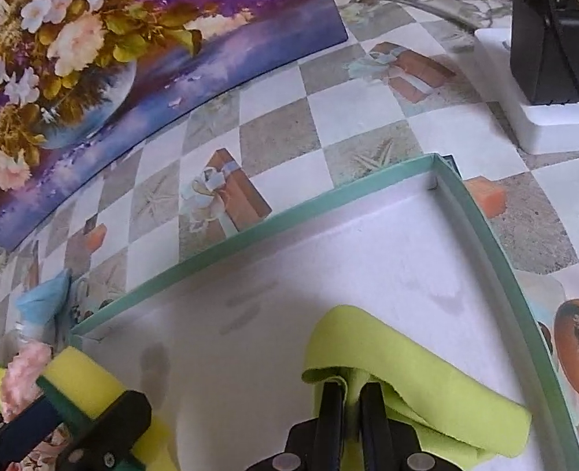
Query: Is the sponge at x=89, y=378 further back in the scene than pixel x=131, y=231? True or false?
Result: false
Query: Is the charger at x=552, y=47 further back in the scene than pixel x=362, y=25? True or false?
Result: false
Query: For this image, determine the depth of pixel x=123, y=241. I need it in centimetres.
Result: 30.7 centimetres
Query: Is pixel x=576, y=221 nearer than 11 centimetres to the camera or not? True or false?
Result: false
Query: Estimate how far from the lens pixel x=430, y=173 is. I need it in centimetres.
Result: 18.6 centimetres
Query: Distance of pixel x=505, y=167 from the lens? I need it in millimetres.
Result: 192 millimetres
